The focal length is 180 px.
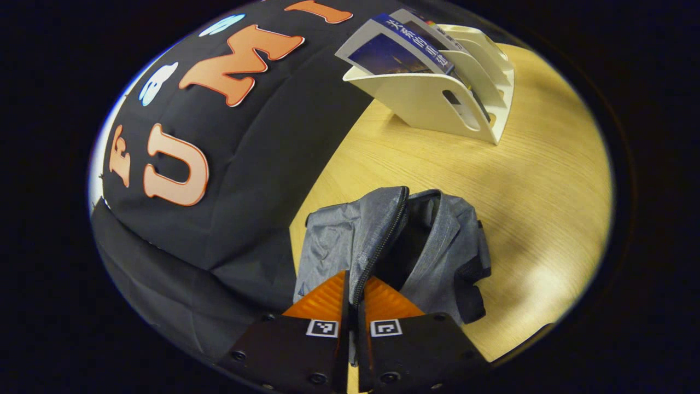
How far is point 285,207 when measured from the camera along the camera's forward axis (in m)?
0.68

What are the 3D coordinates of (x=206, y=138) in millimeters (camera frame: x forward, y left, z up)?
(400, 471, 233)

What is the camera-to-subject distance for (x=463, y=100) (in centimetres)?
13.6

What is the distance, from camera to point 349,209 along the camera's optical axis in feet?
1.17

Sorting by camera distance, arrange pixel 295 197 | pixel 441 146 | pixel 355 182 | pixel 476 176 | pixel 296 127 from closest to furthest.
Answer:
pixel 476 176
pixel 441 146
pixel 355 182
pixel 296 127
pixel 295 197

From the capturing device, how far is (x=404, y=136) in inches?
13.90

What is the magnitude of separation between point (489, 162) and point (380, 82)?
206mm

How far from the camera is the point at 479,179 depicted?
194 millimetres

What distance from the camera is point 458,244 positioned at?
0.508 feet

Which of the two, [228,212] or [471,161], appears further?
[228,212]

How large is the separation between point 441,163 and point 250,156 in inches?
22.10

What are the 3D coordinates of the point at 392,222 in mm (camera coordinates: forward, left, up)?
(121, -30, -17)

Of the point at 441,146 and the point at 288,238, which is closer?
the point at 441,146

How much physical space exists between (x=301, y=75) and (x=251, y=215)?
24.71 inches

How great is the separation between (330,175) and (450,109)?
1.497 feet

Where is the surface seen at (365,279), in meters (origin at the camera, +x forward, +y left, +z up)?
(0.105, -0.010, -0.059)

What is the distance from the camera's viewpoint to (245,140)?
1.560ft

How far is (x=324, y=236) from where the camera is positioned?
14.94 inches

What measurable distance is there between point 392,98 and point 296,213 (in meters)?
0.62

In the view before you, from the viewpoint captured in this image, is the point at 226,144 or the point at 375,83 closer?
the point at 375,83

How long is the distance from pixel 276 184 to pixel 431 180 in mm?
536

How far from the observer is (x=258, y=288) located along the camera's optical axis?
0.74m

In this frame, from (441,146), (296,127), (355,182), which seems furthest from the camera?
(296,127)
